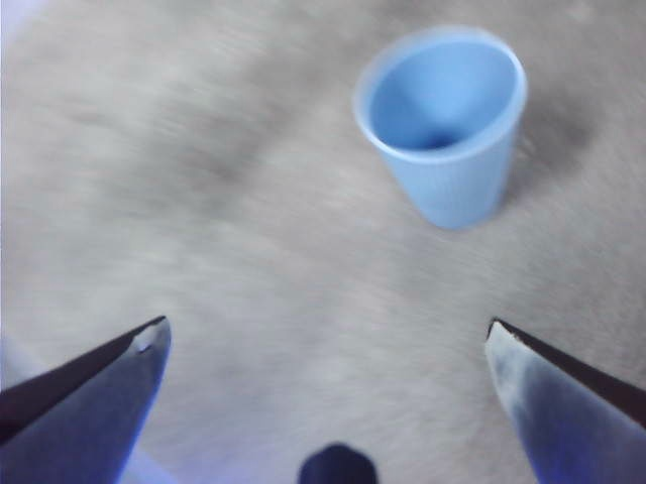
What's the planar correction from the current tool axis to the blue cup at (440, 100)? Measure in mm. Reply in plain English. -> The sideways and vertical offset from the gripper's axis to the blue cup at (440, 100) is 63 mm to the right and 53 mm up.
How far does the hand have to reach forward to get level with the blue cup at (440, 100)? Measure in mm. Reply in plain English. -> In the pointing direction, the distance still to close between the jaws and the blue cup at (440, 100) is 157 mm.
